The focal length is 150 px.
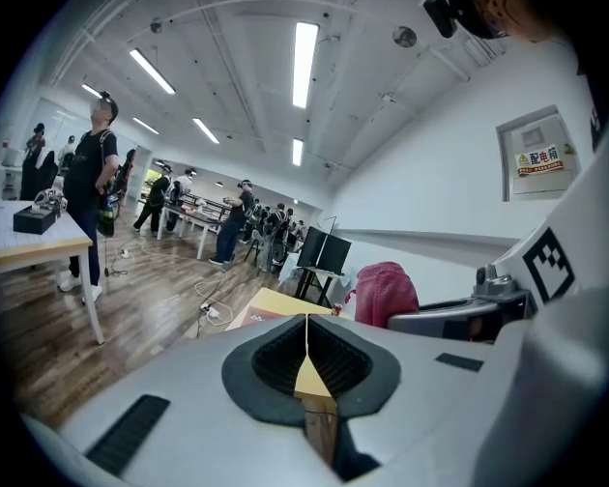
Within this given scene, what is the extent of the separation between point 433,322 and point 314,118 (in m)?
3.406

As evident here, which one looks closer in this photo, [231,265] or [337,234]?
[231,265]

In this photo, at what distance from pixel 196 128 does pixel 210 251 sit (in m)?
4.768

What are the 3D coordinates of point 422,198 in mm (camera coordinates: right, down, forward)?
(1065, -404, 1068)

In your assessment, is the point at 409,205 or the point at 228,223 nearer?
the point at 409,205

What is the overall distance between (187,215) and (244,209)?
1.109 m

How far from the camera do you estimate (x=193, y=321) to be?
44.59 inches

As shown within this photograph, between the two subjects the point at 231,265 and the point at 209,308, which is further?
the point at 231,265

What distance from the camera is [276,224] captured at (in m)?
3.042

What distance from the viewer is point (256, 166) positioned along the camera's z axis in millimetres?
4655

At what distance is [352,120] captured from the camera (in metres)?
2.083

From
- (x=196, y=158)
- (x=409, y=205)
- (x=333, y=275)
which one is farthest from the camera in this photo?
(x=196, y=158)

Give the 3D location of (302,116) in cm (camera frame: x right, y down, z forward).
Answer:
(-5.7, -268.1, 249.2)

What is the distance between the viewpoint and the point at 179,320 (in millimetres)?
1044

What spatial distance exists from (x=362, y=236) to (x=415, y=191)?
119.7cm

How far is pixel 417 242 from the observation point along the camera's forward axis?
117.2 centimetres

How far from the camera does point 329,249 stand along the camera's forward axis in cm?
191.7

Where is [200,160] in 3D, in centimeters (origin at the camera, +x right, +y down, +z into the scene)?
(-388.2, -307.8, 434.1)

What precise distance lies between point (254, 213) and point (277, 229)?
60.3 centimetres

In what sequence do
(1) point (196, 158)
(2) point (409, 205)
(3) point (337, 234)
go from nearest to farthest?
(2) point (409, 205), (3) point (337, 234), (1) point (196, 158)

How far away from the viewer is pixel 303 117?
250.5 cm

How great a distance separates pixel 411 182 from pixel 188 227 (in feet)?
18.557

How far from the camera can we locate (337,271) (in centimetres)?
194.0
